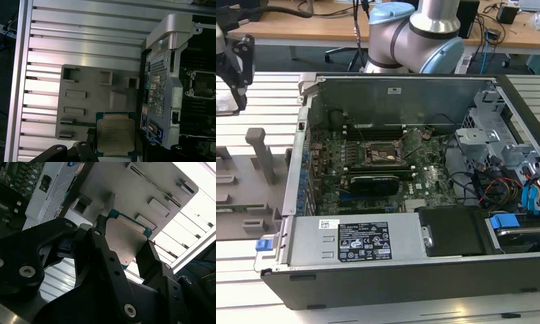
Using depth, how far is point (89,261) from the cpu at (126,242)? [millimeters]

57 mm

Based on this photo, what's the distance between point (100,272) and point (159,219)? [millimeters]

316 mm

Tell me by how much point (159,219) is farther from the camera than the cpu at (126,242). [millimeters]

217 mm

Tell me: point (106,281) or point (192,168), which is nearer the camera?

point (106,281)

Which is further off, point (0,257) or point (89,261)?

point (89,261)

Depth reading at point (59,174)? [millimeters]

182 mm

